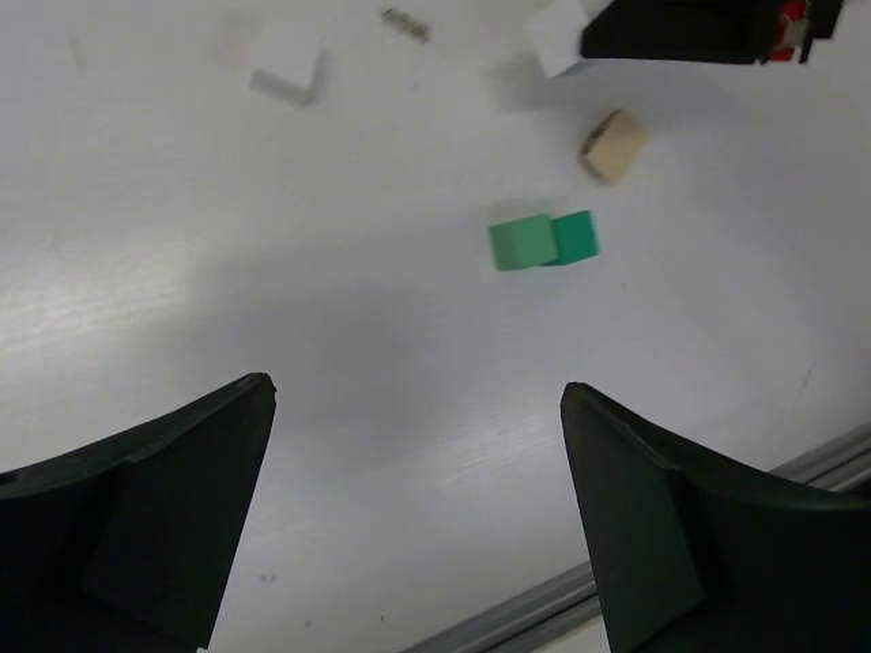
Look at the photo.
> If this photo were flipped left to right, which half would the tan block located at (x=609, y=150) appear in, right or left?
Left
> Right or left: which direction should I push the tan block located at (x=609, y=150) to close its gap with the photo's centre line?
Left
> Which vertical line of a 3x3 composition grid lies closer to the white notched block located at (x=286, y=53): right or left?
Left
